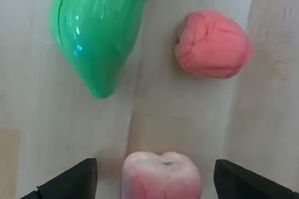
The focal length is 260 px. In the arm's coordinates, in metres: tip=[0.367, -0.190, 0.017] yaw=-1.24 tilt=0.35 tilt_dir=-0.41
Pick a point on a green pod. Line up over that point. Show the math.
Green pod: pixel (97, 29)
Spot straight below the gripper: (157, 170)
Offset right in the image ≈ -0.027 m
Offset up in the image ≈ 0.051 m
Image right, in the arm's axes = (cos(yaw), sin(yaw)) = (cos(-1.24), sin(-1.24)) = (0.325, -0.946)
Image up, in the arm's axes = (-sin(yaw), cos(yaw)) = (0.946, 0.325)
Move = offset right * image right + offset up * image up = -0.027 * (0.325, -0.946) + 0.051 * (0.946, 0.325) = (0.039, 0.042) m
Goal = tip + move = (0.367, -0.190) + (0.039, 0.042) = (0.406, -0.148) m
Length of the move = sqrt(0.039^2 + 0.042^2) = 0.057 m
Already lined up (within 0.02 m)? 0.057 >= 0.02, so no
